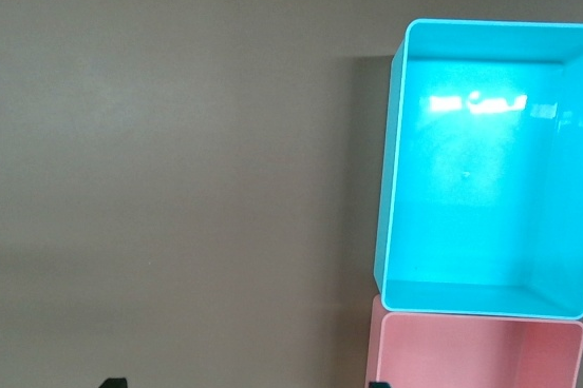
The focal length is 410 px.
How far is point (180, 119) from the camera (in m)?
0.538
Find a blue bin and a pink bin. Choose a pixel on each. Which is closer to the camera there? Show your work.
Blue bin: pixel (500, 154), depth: about 53.5 cm
Pink bin: pixel (485, 381), depth: about 59.3 cm
Comparison: 53.5 < 59.3
Answer: blue bin
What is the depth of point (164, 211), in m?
0.561
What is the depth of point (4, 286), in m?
0.589
